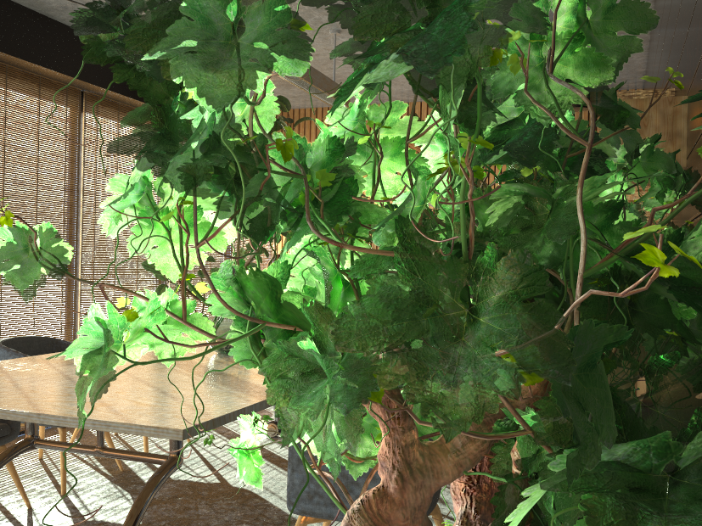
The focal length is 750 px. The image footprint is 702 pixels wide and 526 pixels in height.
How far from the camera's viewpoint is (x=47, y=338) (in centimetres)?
543

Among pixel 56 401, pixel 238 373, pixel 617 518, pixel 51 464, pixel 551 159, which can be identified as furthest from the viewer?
pixel 51 464

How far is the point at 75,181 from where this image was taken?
269 inches

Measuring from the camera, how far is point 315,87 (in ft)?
19.3

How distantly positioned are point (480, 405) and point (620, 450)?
133 mm

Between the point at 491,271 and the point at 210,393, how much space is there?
302 centimetres

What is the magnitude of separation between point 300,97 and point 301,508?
21.5 feet

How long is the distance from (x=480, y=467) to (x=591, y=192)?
0.98 feet

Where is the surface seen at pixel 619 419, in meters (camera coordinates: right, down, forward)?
(0.16, 0.09, 0.46)

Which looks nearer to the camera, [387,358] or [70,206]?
[387,358]

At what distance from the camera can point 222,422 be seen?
2.80m

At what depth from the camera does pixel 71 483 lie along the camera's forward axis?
16.4 feet

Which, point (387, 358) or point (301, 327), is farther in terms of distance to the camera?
point (301, 327)

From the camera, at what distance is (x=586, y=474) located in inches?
17.4

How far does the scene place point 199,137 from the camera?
58 centimetres

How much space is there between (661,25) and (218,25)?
4.57m

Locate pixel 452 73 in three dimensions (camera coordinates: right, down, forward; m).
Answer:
(0.06, -0.11, 0.46)

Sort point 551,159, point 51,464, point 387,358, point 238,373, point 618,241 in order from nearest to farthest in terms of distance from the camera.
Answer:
point 387,358, point 618,241, point 551,159, point 238,373, point 51,464

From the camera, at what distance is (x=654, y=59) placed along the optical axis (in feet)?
18.1

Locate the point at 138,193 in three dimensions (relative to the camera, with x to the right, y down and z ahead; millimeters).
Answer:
(-227, -75, 798)

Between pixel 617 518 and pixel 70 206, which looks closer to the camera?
pixel 617 518

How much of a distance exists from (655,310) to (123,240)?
7397 mm

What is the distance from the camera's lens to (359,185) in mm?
757
